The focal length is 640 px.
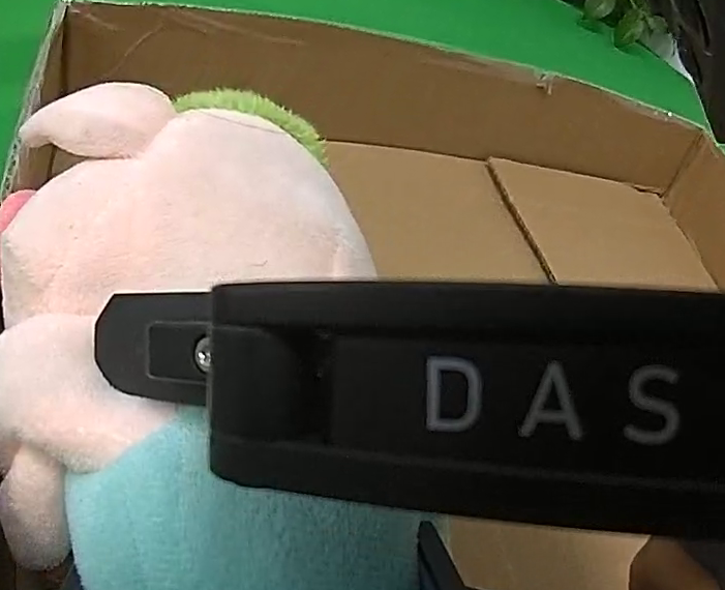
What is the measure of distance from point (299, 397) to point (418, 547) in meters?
0.06

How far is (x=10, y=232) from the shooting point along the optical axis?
12.1 centimetres

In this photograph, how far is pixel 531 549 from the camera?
216mm

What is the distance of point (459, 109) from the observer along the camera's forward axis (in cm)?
37.1

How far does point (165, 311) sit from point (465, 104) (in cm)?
31.4

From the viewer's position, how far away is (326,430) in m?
0.06

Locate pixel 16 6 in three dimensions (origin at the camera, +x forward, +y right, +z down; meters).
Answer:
(0.444, -0.281, -0.257)

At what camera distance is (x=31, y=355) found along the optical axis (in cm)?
10.6

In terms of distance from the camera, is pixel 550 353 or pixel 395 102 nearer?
pixel 550 353

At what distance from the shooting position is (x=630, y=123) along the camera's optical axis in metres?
0.41

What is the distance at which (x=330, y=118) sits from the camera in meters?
0.35

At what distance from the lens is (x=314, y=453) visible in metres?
0.06

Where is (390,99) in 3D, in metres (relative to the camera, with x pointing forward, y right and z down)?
(0.355, 0.018, -0.112)

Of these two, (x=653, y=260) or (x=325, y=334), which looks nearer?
(x=325, y=334)

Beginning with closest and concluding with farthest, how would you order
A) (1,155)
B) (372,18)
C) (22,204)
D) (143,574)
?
(143,574), (22,204), (1,155), (372,18)

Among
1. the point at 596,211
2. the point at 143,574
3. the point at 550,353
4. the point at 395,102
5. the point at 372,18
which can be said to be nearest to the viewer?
the point at 550,353

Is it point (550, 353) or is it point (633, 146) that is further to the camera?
point (633, 146)

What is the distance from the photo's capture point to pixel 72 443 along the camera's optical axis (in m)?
0.10

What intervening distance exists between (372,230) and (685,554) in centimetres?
24.7

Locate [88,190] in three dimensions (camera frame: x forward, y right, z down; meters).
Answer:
(0.127, -0.058, -0.024)

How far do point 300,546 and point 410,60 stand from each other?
303 millimetres

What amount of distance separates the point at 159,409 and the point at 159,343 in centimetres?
1.3

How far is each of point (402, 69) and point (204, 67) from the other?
10.9cm
